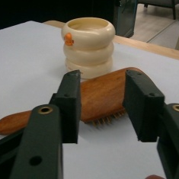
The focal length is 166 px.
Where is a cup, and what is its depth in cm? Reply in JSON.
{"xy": [88, 45], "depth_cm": 29.9}
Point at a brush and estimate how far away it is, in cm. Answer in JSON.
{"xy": [101, 93], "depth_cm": 24.1}
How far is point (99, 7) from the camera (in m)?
1.41
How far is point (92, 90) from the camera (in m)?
0.25
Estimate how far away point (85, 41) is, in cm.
29.3
